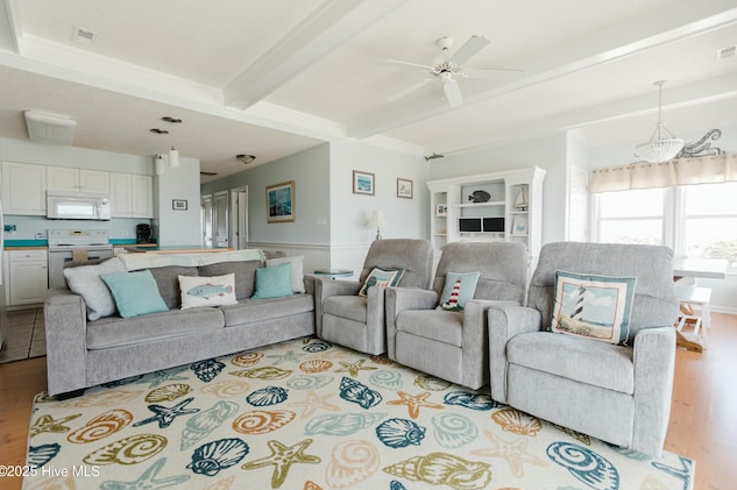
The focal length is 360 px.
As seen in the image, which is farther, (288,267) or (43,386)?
(288,267)

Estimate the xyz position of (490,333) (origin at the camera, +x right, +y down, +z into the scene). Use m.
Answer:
(0.73, 0.53, 2.16)

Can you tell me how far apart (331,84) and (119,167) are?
4067mm

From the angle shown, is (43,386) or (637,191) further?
(637,191)

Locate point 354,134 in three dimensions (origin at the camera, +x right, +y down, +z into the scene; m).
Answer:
(-0.20, -1.56, 5.10)

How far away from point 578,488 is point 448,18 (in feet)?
9.61

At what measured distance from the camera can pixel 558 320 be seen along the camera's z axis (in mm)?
2189

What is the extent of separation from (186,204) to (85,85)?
3.02 metres

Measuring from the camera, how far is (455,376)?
2379 millimetres

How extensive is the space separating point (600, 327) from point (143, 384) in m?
2.94

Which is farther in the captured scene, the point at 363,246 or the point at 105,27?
the point at 363,246

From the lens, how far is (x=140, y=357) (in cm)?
251

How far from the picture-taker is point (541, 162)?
518 centimetres

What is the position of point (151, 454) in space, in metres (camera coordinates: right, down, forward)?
(-1.03, 0.99, 1.71)

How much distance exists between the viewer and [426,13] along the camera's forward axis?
260cm

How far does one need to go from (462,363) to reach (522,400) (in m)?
0.42

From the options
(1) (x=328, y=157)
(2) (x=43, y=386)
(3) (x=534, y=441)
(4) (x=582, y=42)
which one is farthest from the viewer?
(1) (x=328, y=157)

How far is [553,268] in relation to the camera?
7.84ft

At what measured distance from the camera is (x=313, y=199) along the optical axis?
5.32 metres

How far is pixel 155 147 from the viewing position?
5314 mm

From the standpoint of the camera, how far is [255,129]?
4430mm

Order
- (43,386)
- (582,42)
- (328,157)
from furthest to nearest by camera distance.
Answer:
(328,157) > (582,42) > (43,386)

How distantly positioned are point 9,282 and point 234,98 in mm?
4070
